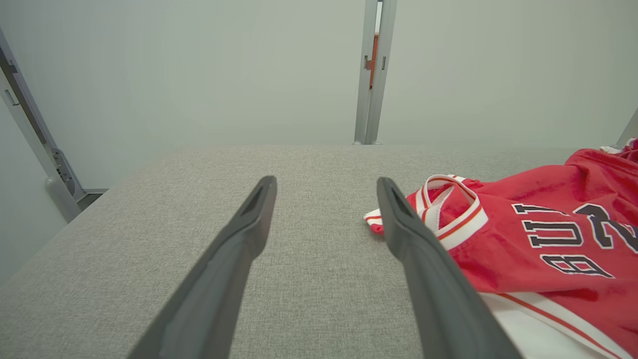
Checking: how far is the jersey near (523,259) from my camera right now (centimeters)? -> 19.5 cm
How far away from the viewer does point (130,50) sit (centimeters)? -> 63.3 cm
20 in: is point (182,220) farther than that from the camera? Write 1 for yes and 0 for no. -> 0
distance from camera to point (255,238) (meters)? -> 0.078 m
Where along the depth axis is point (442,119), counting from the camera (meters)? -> 0.782 m
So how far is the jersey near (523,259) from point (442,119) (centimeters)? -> 67.5 cm
